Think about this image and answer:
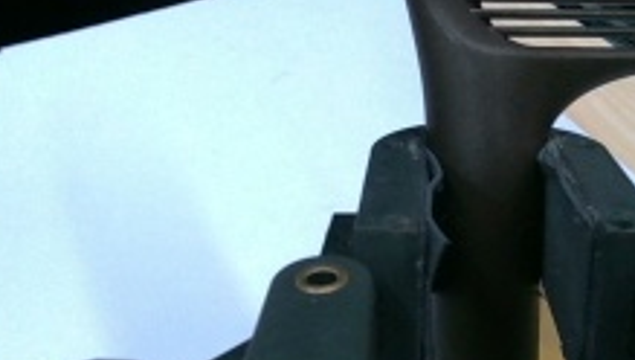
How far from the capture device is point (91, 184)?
0.31 metres

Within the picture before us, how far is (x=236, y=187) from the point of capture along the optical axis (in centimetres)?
30.2

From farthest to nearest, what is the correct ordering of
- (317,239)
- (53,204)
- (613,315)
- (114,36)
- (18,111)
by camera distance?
(114,36) > (18,111) > (53,204) > (317,239) > (613,315)

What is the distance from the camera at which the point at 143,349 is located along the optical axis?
24.7 cm

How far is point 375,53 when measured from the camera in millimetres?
369

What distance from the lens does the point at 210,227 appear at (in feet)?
0.94

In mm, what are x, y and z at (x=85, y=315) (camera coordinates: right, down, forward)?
(-86, 51, 261)

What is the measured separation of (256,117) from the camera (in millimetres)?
337

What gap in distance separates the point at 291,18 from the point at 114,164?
0.15 m

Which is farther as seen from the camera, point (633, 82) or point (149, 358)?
point (633, 82)

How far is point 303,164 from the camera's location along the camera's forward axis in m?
0.31

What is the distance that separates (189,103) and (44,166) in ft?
0.24

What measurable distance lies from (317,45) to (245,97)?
60mm

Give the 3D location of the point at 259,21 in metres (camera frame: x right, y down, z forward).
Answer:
(-0.035, -0.099, 0.402)

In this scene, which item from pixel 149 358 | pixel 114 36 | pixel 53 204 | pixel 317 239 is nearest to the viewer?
pixel 149 358

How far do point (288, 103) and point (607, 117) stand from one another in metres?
0.18

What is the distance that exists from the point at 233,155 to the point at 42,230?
8.6 centimetres

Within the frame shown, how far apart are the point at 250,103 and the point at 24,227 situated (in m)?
0.12

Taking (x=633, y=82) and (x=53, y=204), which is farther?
(x=633, y=82)

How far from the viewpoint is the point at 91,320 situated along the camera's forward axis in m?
0.26

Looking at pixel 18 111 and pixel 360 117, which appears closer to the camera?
pixel 360 117

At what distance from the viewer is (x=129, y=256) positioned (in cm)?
27.9

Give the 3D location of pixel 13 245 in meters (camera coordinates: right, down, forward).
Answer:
(-0.124, 0.026, 0.290)
